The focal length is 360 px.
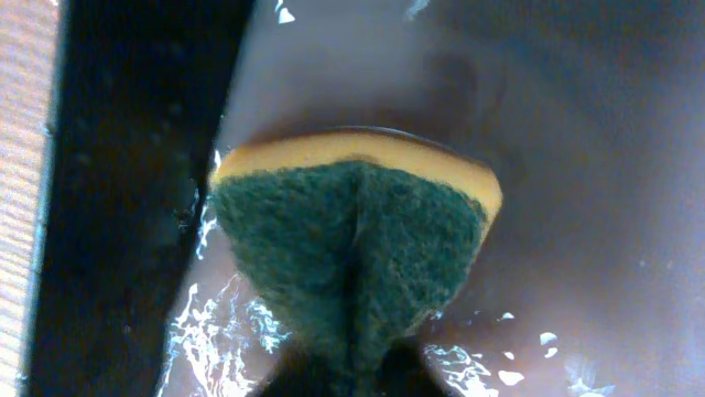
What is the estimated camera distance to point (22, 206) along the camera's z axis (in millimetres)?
102

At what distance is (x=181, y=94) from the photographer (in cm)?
7.1

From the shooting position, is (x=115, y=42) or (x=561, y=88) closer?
(x=115, y=42)

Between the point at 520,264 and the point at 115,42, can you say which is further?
the point at 520,264

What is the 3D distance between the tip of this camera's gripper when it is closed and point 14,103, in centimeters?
10.9

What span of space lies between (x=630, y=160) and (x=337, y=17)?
74 millimetres

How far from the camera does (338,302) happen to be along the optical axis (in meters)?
0.079

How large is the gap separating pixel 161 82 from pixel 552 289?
9.8cm

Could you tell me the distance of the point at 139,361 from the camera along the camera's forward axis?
0.091m

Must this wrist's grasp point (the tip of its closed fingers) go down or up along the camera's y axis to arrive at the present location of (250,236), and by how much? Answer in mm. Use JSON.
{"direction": "up", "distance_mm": 25}

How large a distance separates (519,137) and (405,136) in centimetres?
2.6

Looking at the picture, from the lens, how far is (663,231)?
0.083 meters

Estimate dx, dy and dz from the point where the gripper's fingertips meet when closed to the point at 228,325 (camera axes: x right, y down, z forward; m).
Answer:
(-0.034, 0.001, 0.003)

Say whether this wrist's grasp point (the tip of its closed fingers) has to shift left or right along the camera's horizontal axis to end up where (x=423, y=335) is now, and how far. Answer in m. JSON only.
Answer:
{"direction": "right", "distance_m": 0.019}

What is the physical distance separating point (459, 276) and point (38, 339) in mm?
81

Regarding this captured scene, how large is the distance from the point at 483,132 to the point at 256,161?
52mm

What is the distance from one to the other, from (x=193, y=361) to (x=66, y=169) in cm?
7.0

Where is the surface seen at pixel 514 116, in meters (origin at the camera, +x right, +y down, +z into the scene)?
(0.036, -0.019, 0.081)

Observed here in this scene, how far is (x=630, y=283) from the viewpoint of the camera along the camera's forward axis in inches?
3.39

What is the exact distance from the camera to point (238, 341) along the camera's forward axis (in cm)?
9.9

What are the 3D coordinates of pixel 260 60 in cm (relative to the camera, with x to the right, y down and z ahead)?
(-2.2, -3.2, 8.3)

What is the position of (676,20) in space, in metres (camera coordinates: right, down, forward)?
(0.067, -0.037, 0.074)

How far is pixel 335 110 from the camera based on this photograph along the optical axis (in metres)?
0.084

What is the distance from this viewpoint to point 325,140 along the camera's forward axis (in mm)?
81

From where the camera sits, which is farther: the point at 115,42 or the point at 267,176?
the point at 267,176
